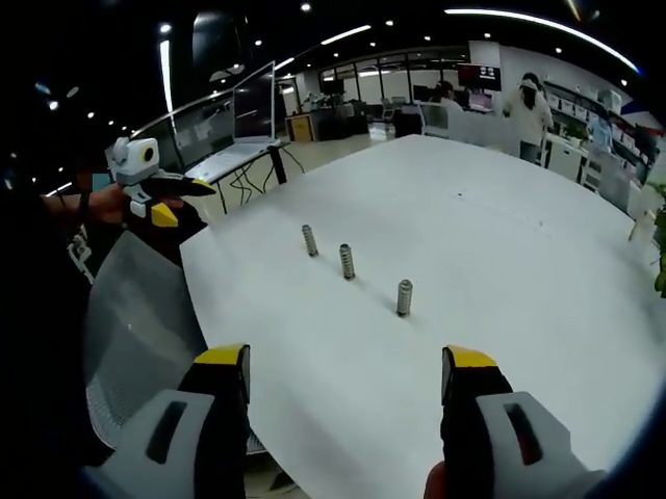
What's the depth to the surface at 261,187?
9.3ft
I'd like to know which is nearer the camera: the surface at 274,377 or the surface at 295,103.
the surface at 274,377
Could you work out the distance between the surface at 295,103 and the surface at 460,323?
20.9ft
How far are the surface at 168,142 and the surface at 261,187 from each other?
13.3ft
